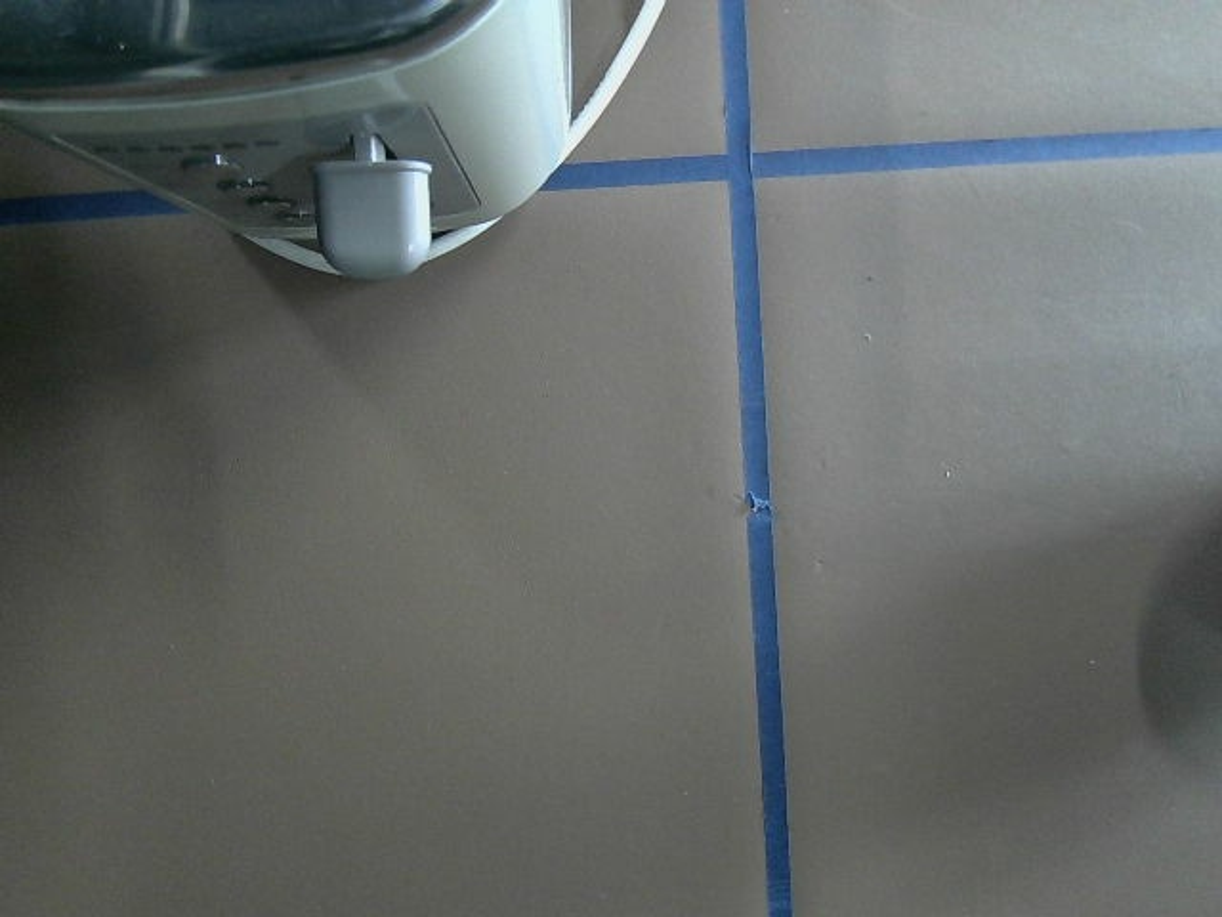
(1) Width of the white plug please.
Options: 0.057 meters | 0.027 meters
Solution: 0.027 meters
